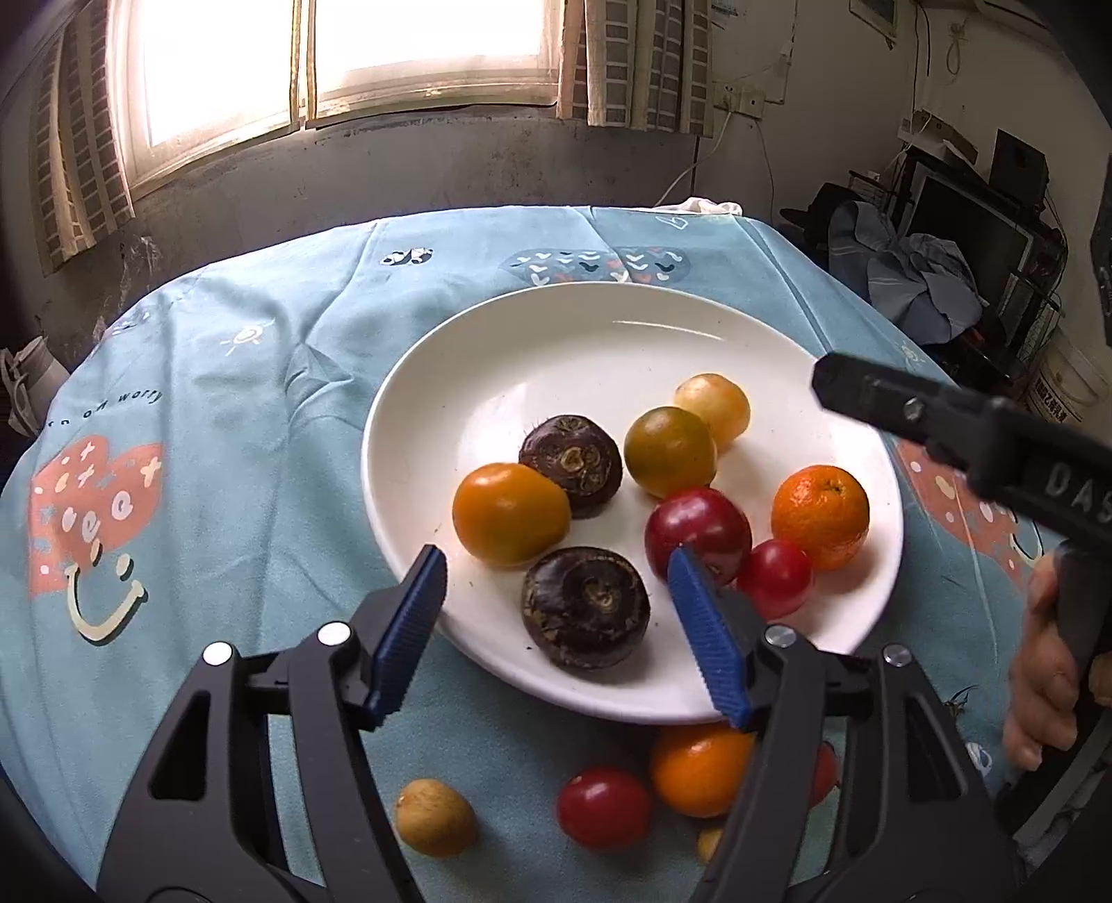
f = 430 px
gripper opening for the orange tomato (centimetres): 3.9
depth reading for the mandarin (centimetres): 14.1
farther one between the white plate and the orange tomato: white plate
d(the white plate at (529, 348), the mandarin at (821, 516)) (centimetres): 18.0
